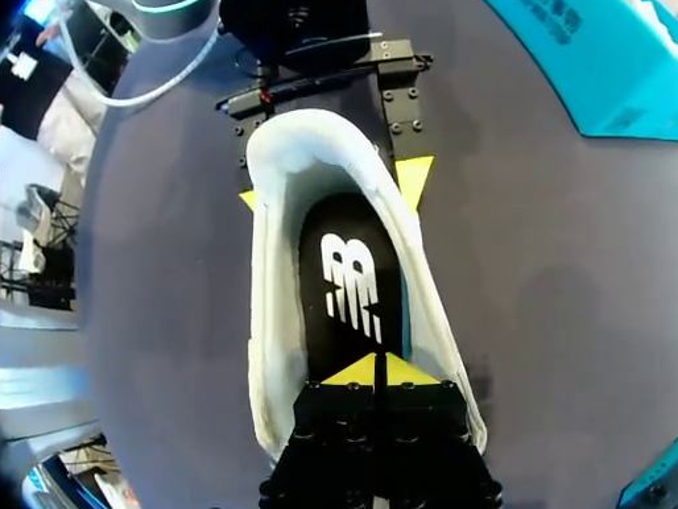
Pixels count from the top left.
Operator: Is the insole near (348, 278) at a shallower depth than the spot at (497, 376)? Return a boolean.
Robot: True
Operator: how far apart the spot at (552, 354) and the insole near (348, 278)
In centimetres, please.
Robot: 16.4 cm
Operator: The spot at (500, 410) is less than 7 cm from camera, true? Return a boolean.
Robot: False
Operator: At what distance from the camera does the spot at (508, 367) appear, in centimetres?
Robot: 15.7 cm
